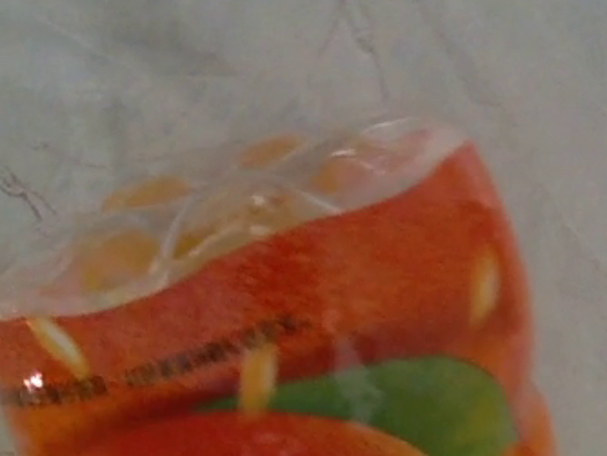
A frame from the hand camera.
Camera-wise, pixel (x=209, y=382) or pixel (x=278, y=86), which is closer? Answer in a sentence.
Pixel (x=209, y=382) is in front.
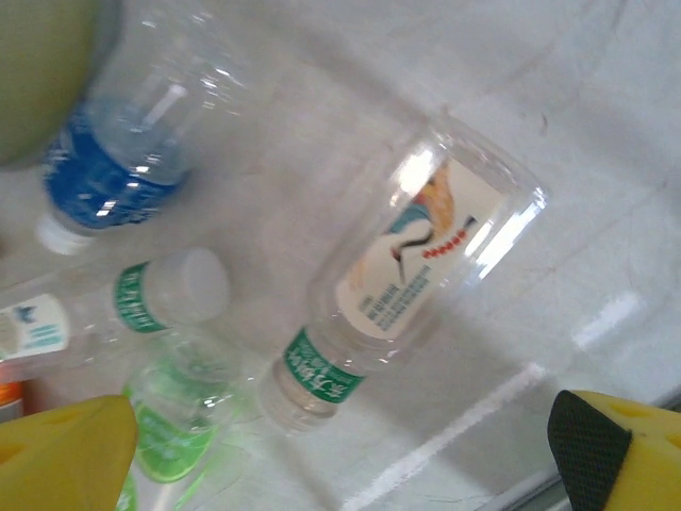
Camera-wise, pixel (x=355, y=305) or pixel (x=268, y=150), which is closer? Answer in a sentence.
Pixel (x=355, y=305) is in front.
